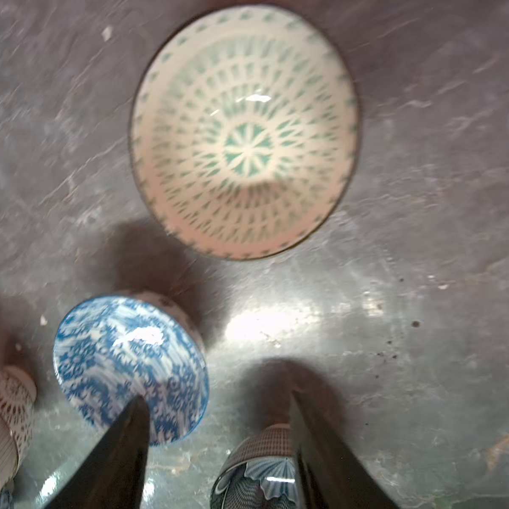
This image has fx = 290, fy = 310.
<question>For the blue-white scroll-patterned bowl at (x=128, y=347), what's the left/right correction for the gripper? [inches] Roughly is fine.</question>
<answer>left by 3 in</answer>
<question>Where is the cream lattice bowl at (x=244, y=126) relative to my fingertips, in my own frame? [inches] Roughly is fine.</question>
<answer>right by 1 in, then up by 3 in, then forward by 6 in</answer>
<question>How far does the arm still need to advance before the fingertips are even with the blue-white scroll-patterned bowl at (x=128, y=347)? [inches] Roughly is fine.</question>
<answer>about 5 in</answer>
